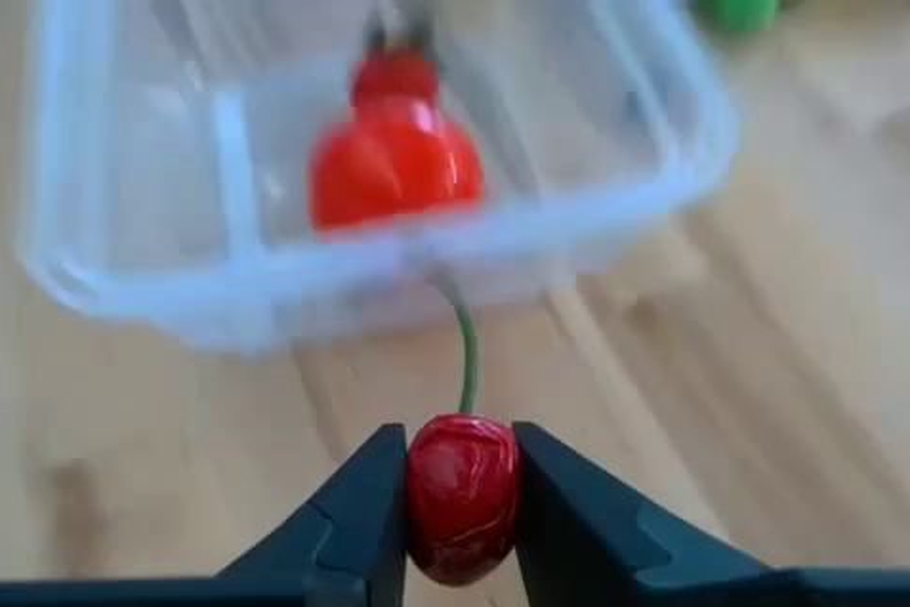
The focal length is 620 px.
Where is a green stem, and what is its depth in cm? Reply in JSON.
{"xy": [445, 285], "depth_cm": 20.1}
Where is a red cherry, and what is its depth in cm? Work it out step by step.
Position in the image: (462, 470)
Edges: (462, 415), (462, 585)
Span in pixels = 585 - 415 = 170 px
Physical span ≈ 2.6 cm
Depth = focal length · physical span / span in pixels = 620 · 2.6 / 170 = 9.5 cm
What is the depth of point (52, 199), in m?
0.233
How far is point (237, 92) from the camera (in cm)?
26.2
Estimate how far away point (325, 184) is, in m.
0.180
